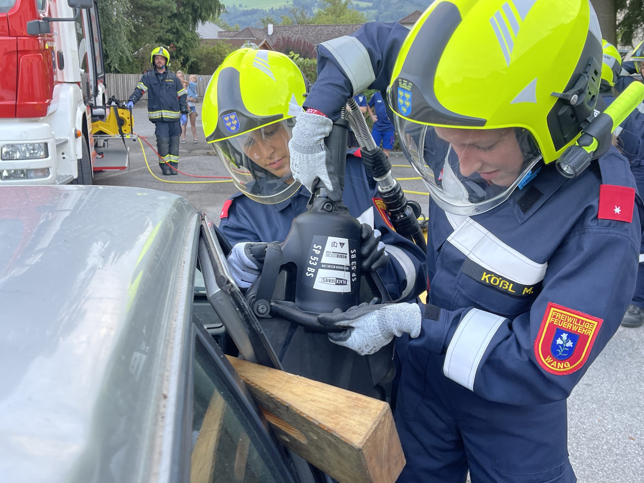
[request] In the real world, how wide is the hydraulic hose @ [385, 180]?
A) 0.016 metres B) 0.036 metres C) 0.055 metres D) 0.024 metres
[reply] B
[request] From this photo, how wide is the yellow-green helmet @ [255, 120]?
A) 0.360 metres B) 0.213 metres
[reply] B
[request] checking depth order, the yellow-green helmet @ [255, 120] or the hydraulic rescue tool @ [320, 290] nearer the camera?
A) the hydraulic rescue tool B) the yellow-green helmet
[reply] A
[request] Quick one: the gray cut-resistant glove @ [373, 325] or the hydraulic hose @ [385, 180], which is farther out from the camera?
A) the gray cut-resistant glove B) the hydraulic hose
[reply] B
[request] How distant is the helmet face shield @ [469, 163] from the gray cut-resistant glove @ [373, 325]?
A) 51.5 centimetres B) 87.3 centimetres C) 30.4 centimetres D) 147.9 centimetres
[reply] C
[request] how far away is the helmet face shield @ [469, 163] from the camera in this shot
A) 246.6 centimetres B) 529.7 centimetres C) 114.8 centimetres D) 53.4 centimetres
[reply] C
